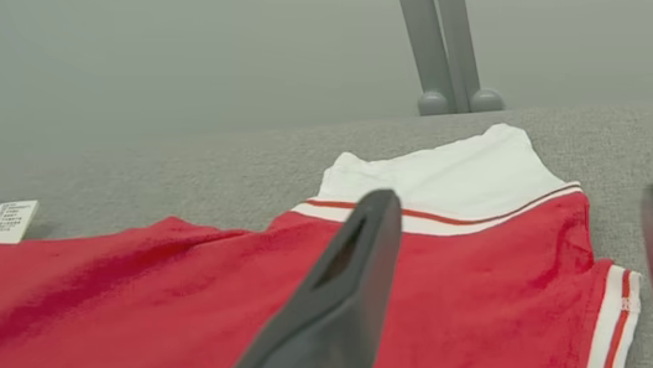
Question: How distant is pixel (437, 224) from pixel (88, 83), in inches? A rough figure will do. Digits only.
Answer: 29

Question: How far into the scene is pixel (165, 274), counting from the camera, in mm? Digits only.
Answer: 350

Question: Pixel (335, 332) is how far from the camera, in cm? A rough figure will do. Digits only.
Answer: 8

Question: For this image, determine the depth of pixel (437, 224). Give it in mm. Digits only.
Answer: 316

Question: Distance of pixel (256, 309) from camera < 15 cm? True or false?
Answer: False

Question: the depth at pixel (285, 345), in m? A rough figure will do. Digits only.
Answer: 0.08

